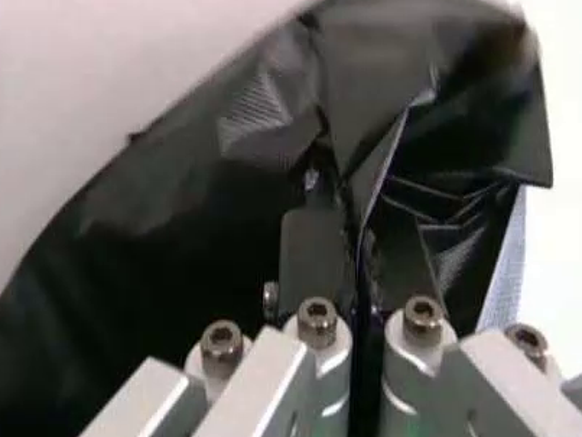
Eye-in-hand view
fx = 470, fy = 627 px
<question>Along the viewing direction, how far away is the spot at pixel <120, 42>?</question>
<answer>about 25.1 cm</answer>
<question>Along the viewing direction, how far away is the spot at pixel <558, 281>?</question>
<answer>about 56.0 cm</answer>
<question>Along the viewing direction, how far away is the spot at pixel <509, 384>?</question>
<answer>about 7.1 cm</answer>
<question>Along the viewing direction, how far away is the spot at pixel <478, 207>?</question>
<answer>about 13.8 cm</answer>
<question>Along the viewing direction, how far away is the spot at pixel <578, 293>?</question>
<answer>about 59.5 cm</answer>
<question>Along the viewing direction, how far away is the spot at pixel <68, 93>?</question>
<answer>about 25.4 cm</answer>
